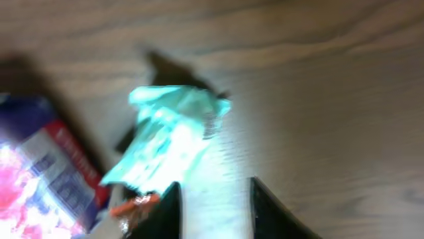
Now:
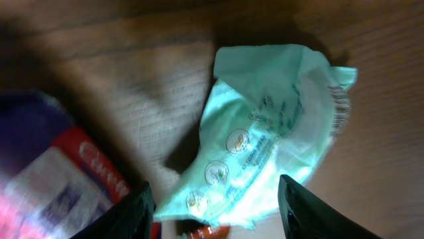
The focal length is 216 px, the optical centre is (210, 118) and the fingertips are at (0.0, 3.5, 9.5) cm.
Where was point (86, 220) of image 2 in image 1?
[57, 173]
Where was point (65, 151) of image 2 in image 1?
[50, 132]
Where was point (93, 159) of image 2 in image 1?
[67, 140]
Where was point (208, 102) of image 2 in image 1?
[139, 114]
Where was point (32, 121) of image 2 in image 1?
[32, 114]
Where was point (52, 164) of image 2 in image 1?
[41, 139]
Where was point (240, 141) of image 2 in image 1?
[154, 138]
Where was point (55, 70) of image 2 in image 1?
[49, 85]
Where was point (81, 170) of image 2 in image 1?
[58, 145]
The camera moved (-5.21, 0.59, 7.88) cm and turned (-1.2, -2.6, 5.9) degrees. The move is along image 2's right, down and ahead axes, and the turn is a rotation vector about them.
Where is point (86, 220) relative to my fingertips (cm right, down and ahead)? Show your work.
Same point in image 1: (57, 173)
Lens distortion: small
Without the rotation = (57, 173) rotated by (1.2, 2.6, -5.9) degrees = (78, 181)
Shift in y = 181 - 220 = -39 px
Pixels from centre = 181 - 118 = 63 px
Depth = (focal length * move down - pixels from centre * move ahead) / shift = (216 * 0.59 - 63 * 7.88) / (-39) = (127.44 - 496.44) / (-39) = -369 / (-39) = 9.5 cm
Right of the camera = (x - centre x) * depth / focal length = (86 - 210) * 9.5 / 216 = -5.5 cm
Down from the camera = (y - centre y) * depth / focal length = (220 - 118) * 9.5 / 216 = 4.5 cm
From the fingertips = (right, down, depth) - fingertips = (-5.5, 4.5, 9.5) - (0.0, 3.5, 9.5) = (-5.5, 1.0, 0.0) cm
Would closing now pinch that exact spot? no
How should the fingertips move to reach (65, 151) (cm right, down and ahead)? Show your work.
Same point in image 1: (50, 132)
Lens distortion: small
Without the rotation = (50, 132) rotated by (1.2, 2.6, -5.9) degrees = (67, 142)
Shift in y = 142 - 151 = -9 px, too small to triangulate
Estimated depth ≈ 10.1 cm
Right of the camera = (x - centre x) * depth / focal length = (65 - 210) * 10.1 / 216 = -6.8 cm
Down from the camera = (y - centre y) * depth / focal length = (151 - 118) * 10.1 / 216 = 1.5 cm
From the fingertips = (right, down, depth) - fingertips = (-6.8, 1.5, 10.1) - (0.0, 3.5, 9.5) = (-6.8, -2.0, 0.6) cm
Would closing now pinch that exact spot? no
